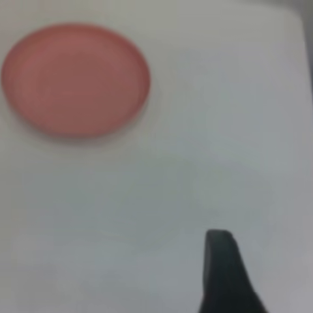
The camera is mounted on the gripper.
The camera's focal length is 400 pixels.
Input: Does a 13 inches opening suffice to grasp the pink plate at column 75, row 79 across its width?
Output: yep
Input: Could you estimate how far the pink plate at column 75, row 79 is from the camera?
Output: The pink plate at column 75, row 79 sits about 56.6 centimetres away.
